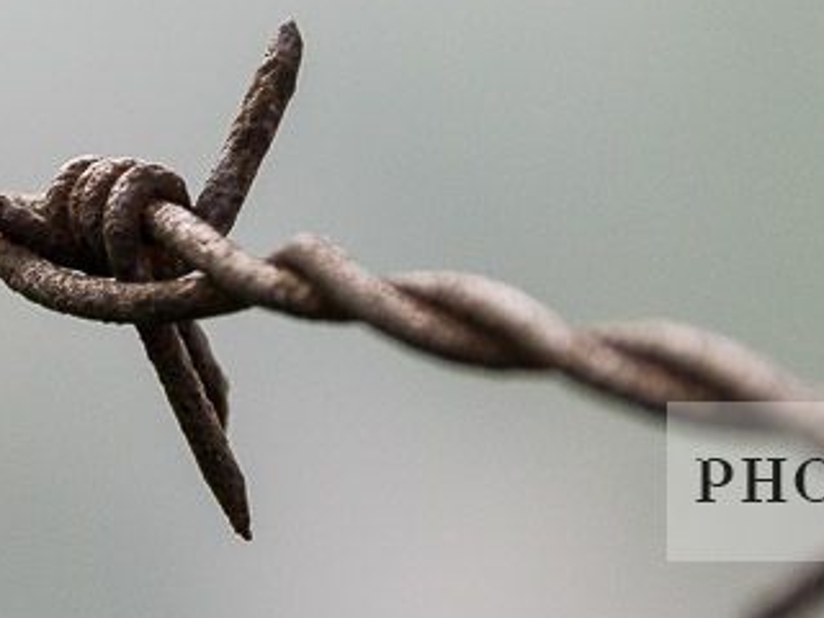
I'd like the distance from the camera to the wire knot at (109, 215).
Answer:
20.4 cm
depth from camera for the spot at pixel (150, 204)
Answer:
20.5 cm
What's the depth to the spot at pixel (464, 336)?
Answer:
18.5 cm
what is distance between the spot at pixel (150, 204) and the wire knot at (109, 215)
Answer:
0.3 cm
